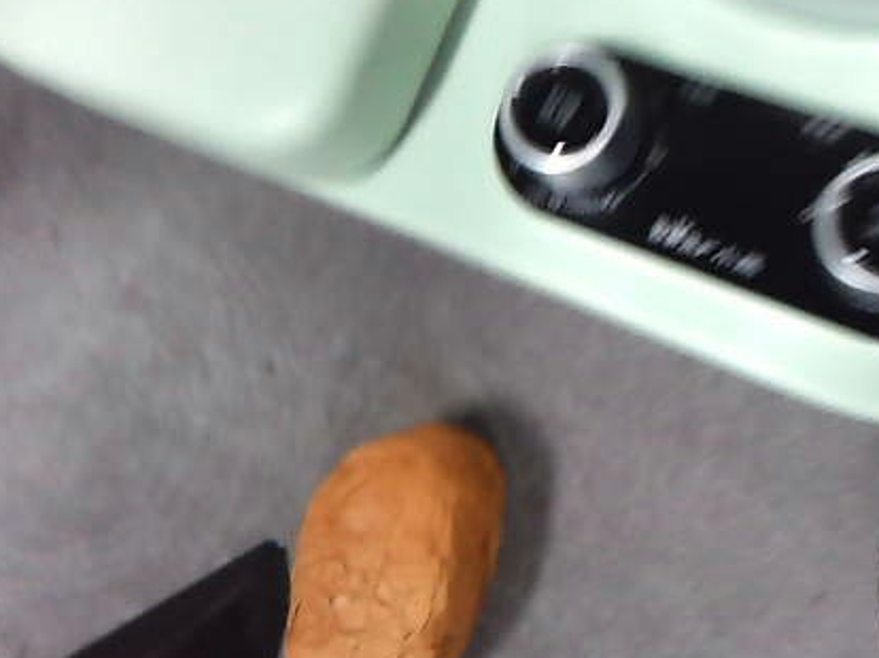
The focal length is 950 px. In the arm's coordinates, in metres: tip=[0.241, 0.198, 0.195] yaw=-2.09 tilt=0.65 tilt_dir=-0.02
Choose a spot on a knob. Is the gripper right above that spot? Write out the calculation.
Knob: pixel (570, 122)
Spot straight below the gripper: (782, 545)
Offset right in the picture: about -0.038 m
Offset up in the picture: about 0.104 m
Picture right, in the arm's axes = (cos(yaw), sin(yaw)) = (cos(-2.09), sin(-2.09)) = (-0.496, -0.868)
Picture up, in the arm's axes = (-sin(yaw), cos(yaw)) = (0.868, -0.496)
Move = offset right * picture right + offset up * picture up = -0.038 * (-0.496, -0.868) + 0.104 * (0.868, -0.496) = (0.109, -0.019) m
Goal = tip + move = (0.241, 0.198) + (0.109, -0.019) = (0.350, 0.179) m
Distance to move = sqrt(0.109^2 + (-0.019)^2) = 0.111 m
Lined up (within 0.02 m)? 0.111 >= 0.02, so no
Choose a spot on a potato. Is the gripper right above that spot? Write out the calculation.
Potato: pixel (400, 535)
Spot straight below the gripper: (782, 545)
Offset right in the picture: about -0.098 m
Offset up in the picture: about 0.002 m
Picture right, in the arm's axes = (cos(yaw), sin(yaw)) = (cos(-2.09), sin(-2.09)) = (-0.496, -0.868)
Picture up, in the arm's axes = (-sin(yaw), cos(yaw)) = (0.868, -0.496)
Move = offset right * picture right + offset up * picture up = -0.098 * (-0.496, -0.868) + 0.002 * (0.868, -0.496) = (0.050, 0.084) m
Goal = tip + move = (0.241, 0.198) + (0.050, 0.084) = (0.291, 0.282) m
Distance to move = sqrt(0.050^2 + 0.084^2) = 0.098 m
Lined up (within 0.02 m)? 0.098 >= 0.02, so no
